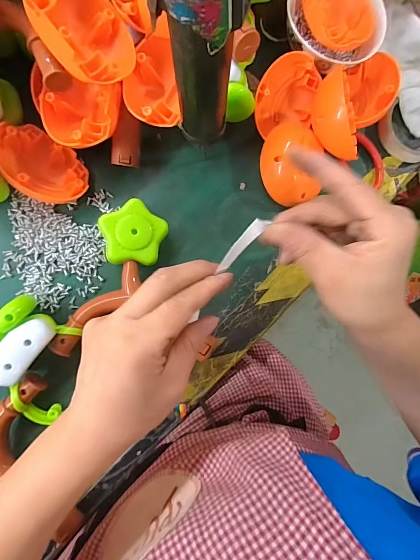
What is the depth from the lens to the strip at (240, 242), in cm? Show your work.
Edge pixels: (264, 219), (216, 272)
Physical span across the line of sight ~ 4.6 cm
Span in pixels = sqrt((264 - 216)**2 + (272 - 219)**2) = 72 px
Focal length ~ 330 px
Depth = focal length * physical span / span in pixels = 330 * 4.6 / 72 = 21.1 cm
